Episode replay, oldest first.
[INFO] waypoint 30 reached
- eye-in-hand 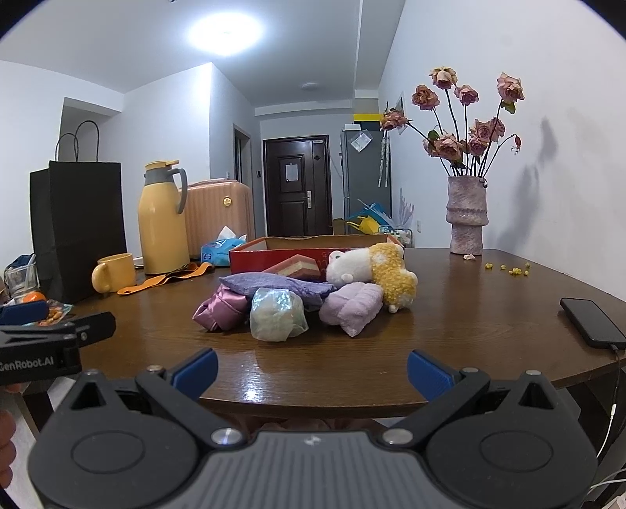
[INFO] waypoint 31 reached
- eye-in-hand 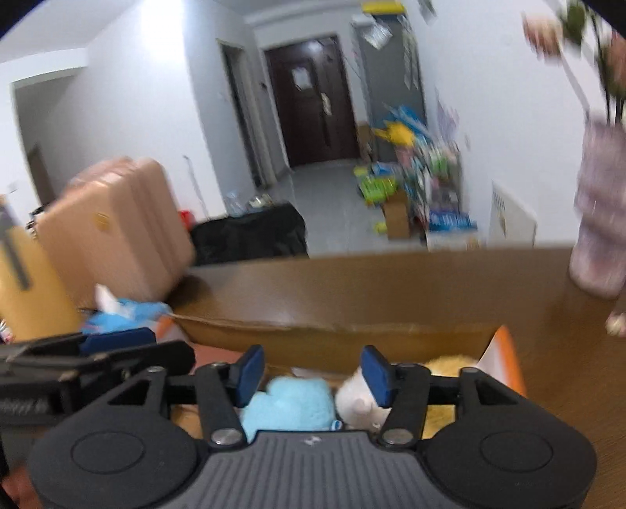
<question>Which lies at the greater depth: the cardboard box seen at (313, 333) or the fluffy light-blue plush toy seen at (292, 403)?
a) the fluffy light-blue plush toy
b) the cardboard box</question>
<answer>b)</answer>
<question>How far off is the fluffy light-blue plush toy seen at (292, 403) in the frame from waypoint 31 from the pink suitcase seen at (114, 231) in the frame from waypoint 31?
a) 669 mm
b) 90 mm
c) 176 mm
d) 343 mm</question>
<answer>d)</answer>
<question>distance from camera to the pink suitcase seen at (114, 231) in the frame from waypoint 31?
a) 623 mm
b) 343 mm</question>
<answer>b)</answer>
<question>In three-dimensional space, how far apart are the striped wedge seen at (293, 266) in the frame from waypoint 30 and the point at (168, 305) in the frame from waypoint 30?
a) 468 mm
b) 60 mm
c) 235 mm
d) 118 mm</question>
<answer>c)</answer>
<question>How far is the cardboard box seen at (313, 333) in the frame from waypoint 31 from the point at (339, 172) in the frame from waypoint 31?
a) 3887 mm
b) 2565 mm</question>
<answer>a)</answer>
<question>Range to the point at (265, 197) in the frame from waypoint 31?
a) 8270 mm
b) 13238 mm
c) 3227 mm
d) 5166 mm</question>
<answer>c)</answer>
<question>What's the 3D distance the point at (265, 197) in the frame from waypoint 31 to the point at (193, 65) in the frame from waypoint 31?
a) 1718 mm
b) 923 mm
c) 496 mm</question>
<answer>a)</answer>
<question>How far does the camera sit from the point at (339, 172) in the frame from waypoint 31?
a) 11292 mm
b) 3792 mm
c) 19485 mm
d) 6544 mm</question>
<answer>b)</answer>
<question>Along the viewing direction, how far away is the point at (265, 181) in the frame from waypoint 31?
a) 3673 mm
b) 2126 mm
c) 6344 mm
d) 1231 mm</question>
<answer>a)</answer>
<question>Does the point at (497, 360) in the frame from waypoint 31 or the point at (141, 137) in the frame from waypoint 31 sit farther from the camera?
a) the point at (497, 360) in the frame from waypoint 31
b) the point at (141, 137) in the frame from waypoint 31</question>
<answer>b)</answer>
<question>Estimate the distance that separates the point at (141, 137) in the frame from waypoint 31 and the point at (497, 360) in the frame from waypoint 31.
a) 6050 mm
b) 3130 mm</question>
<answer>b)</answer>
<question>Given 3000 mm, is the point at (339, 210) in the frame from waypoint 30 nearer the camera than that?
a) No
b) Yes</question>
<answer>a)</answer>
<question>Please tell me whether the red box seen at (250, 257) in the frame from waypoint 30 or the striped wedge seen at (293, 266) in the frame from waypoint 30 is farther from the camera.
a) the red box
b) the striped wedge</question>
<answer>a)</answer>
